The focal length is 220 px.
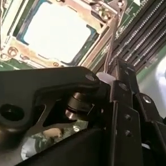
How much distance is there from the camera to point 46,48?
7.35 inches

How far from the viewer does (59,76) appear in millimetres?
98

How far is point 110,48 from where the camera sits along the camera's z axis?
0.191 metres

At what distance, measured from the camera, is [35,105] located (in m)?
0.079

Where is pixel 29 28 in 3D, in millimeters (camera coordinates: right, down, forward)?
(-40, -42, 177)

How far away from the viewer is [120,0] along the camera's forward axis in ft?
0.544

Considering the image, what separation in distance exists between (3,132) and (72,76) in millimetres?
44

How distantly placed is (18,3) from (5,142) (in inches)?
5.09

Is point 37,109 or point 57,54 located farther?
point 57,54

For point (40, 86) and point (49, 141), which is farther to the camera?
point (49, 141)

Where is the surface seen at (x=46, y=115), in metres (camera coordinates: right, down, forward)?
(-0.015, 0.014, 0.098)

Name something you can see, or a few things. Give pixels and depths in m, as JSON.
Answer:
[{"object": "thin metal lever", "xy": [110, 49], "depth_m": 0.191}, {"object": "small flat square cpu", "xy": [57, 33], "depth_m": 0.178}]

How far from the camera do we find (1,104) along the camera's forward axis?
0.232ft

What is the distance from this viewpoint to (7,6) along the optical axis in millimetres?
172

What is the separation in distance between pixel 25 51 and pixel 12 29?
0.066 feet

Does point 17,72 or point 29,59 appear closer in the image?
point 17,72

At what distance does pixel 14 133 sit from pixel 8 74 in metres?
0.026

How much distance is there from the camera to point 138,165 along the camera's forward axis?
0.228ft
